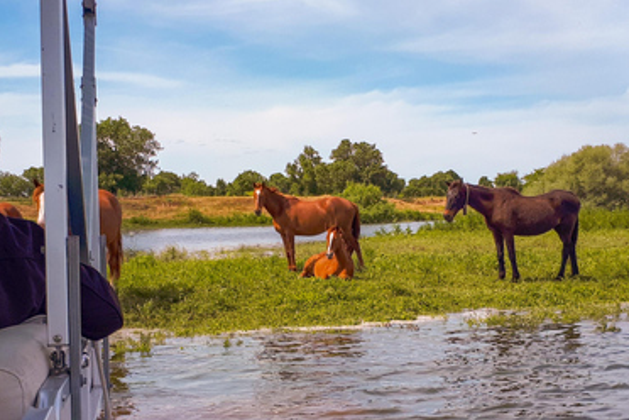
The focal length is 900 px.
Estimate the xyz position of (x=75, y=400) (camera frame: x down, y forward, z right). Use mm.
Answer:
(343, 1620, -430)

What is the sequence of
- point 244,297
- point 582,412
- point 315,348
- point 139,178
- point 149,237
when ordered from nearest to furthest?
point 582,412, point 315,348, point 244,297, point 149,237, point 139,178

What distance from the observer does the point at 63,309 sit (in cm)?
170

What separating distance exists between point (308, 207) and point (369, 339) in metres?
7.87

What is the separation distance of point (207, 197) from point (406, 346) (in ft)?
131

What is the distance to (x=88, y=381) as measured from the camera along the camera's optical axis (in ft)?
8.21

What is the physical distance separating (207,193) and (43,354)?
166 feet

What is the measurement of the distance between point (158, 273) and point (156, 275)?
0.27 meters

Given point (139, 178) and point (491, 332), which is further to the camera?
point (139, 178)

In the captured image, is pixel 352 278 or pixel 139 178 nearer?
pixel 352 278

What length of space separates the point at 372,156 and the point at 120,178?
32.9 meters

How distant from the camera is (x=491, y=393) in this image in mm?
5954

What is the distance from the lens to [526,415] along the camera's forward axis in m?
5.38

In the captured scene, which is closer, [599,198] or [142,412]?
[142,412]

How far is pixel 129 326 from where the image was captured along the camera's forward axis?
9.60 meters

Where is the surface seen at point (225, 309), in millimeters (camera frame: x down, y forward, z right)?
(1150, 10430, -1025)

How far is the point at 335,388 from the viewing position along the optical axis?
20.4 ft

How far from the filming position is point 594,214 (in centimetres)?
2707

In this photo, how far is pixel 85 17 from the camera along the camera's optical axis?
327 centimetres

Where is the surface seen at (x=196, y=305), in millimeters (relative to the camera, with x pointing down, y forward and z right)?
(1110, 10430, -1357)

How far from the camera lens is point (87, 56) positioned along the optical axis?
3.05 m

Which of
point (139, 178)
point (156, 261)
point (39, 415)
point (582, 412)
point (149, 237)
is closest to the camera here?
point (39, 415)

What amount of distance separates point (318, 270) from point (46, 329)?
11.3 metres
